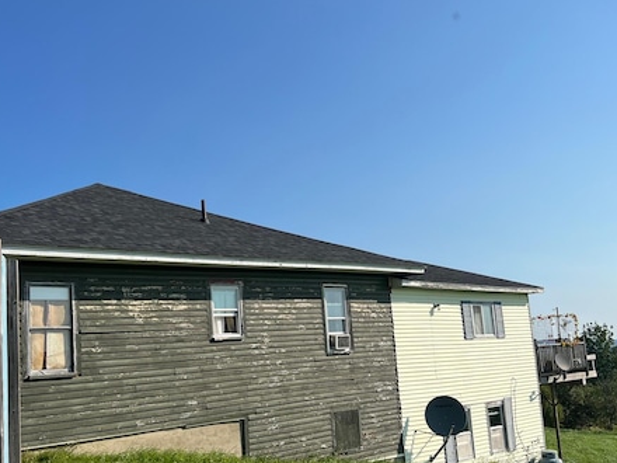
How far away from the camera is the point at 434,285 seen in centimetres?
1838

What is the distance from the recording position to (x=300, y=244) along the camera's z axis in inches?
641

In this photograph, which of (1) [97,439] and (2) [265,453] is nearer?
(1) [97,439]

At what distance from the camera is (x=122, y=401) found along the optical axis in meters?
11.5

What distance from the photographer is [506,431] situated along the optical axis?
2008 centimetres

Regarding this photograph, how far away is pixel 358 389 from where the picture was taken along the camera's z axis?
15.8 meters

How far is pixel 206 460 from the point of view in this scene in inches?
383

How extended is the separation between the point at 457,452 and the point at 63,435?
11.8 m

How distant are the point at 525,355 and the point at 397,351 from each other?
22.5 ft

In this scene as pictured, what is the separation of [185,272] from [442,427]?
313 inches

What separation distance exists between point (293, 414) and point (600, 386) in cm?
4949

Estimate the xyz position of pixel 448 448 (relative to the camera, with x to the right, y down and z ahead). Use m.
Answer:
(3.94, 6.14, 17.75)

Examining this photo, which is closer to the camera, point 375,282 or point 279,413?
point 279,413

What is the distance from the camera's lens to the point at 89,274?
11.4 meters

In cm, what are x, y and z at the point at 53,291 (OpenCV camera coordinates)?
(-457, 107, 1100)

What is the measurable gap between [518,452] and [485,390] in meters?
2.47

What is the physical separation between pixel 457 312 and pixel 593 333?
207 ft

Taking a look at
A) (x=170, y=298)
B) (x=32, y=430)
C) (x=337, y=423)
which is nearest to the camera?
(x=32, y=430)

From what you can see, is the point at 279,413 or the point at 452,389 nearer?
the point at 279,413

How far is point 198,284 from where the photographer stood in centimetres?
1306

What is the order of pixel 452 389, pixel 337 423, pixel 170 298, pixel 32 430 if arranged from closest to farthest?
pixel 32 430 < pixel 170 298 < pixel 337 423 < pixel 452 389

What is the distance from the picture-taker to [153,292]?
12.3 meters

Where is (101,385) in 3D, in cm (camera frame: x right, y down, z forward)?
(-382, 284, 1126)
